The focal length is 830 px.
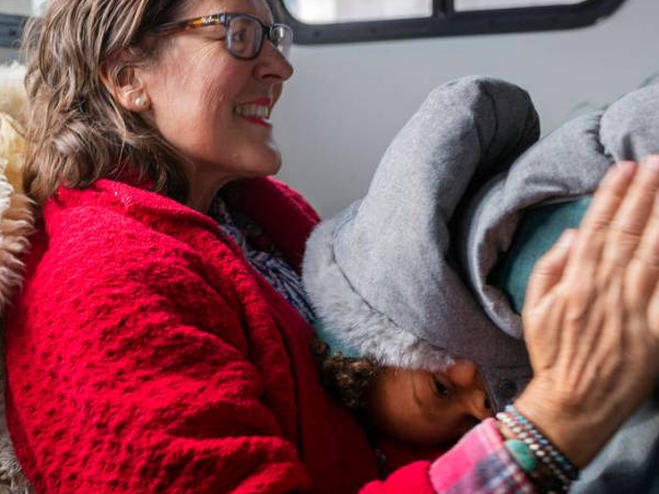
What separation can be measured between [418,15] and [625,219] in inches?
90.0

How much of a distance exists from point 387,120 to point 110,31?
70.8 inches

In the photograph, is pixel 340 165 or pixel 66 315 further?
pixel 340 165

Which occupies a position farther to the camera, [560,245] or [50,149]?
[50,149]

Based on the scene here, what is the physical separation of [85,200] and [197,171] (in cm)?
30

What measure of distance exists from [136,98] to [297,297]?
40cm

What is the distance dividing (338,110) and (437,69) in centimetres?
37

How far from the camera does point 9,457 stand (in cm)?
103

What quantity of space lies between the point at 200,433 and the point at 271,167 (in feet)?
2.03

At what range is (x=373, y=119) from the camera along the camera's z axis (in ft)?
9.78

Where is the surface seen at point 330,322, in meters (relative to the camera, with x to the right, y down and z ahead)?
(0.00, 0.10, 1.07)

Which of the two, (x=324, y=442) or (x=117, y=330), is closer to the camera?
(x=117, y=330)

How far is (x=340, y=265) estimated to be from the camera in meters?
1.09

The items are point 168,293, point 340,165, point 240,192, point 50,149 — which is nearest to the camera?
point 168,293

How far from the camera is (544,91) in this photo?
2.91 meters

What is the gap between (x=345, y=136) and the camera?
3.00 metres

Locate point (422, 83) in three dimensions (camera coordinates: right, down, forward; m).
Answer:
(0.32, -0.57, 2.93)

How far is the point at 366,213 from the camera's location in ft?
3.32

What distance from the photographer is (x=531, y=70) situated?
114 inches

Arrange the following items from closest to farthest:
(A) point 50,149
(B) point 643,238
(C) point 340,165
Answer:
(B) point 643,238, (A) point 50,149, (C) point 340,165

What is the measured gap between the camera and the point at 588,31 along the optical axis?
289 centimetres

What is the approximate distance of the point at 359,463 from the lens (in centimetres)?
113

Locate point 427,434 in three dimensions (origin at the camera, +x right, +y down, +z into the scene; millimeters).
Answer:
(134, 256, 1157)
